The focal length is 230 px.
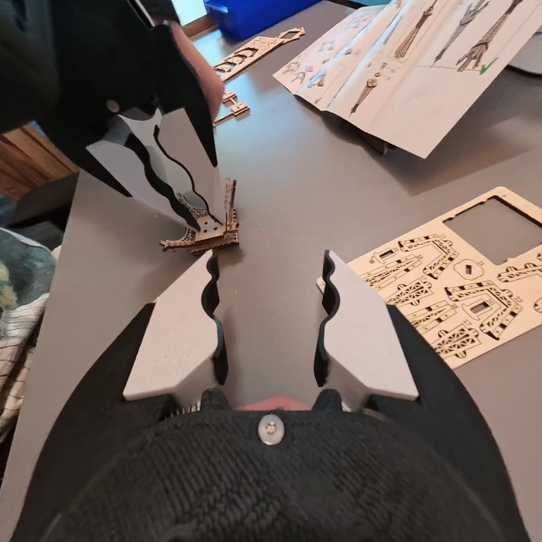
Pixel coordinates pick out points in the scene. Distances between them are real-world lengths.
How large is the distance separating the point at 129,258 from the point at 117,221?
0.251ft

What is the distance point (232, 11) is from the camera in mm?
465

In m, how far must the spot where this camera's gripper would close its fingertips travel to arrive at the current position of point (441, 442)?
0.121

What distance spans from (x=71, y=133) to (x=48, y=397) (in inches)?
8.05

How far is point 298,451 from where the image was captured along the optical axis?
46 millimetres

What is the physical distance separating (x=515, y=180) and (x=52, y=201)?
64.5cm

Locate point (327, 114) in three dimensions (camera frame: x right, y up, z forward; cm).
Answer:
(7.3, 20.1, 29.2)

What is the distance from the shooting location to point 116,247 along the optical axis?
26.3 centimetres

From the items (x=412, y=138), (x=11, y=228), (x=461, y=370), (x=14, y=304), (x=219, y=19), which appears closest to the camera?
(x=461, y=370)

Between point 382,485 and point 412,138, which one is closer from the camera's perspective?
point 382,485

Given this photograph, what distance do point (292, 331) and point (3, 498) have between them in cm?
23.1

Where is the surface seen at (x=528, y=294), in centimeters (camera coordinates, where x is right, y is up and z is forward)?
(15.9, -1.4, 14.0)

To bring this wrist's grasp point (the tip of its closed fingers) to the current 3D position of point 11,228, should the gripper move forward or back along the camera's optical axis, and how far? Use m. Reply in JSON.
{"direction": "forward", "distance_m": 0.272}

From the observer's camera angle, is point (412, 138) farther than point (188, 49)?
Yes

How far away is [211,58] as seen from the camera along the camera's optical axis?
507 millimetres

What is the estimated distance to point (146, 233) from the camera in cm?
26.3

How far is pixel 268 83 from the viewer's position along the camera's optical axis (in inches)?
14.87

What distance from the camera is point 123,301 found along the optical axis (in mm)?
220

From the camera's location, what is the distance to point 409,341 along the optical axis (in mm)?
75

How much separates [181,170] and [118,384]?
31.0 centimetres

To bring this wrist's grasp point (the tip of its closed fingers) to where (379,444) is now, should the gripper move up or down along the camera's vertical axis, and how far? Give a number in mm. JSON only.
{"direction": "down", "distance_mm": 51}

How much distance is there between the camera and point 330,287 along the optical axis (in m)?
0.101

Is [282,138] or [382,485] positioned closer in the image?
[382,485]

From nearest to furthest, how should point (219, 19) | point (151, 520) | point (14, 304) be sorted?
1. point (151, 520)
2. point (14, 304)
3. point (219, 19)

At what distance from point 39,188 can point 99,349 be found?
47.0cm

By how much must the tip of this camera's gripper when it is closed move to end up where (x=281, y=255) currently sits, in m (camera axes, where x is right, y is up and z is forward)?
(0.010, -0.001, 0.049)

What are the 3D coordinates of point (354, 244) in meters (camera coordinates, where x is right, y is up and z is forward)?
(0.070, 0.023, 0.190)
